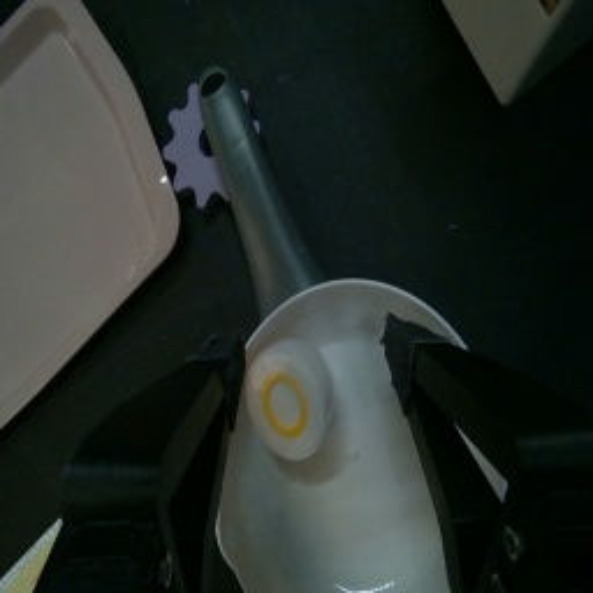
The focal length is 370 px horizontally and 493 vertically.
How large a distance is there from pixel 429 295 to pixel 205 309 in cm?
11.7

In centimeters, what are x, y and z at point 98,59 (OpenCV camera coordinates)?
(-11.6, -10.2, 20.9)

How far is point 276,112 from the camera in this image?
202 mm

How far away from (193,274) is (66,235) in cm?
7.9

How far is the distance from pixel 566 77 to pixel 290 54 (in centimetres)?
14.3

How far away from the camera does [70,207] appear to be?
0.686 ft

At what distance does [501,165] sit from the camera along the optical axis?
0.601 feet

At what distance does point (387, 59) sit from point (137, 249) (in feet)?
0.518

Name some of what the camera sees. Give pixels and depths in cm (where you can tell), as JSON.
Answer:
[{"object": "white ladle", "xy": [323, 441]}, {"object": "pink tray", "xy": [70, 209], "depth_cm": 20.9}]

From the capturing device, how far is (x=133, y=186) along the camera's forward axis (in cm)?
20.4

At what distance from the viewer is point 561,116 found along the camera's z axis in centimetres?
18.1

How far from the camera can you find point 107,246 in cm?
20.3

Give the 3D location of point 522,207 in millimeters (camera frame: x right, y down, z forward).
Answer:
(111, -33, 180)

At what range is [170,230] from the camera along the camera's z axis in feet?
0.638

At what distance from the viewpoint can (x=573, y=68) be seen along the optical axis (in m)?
0.183
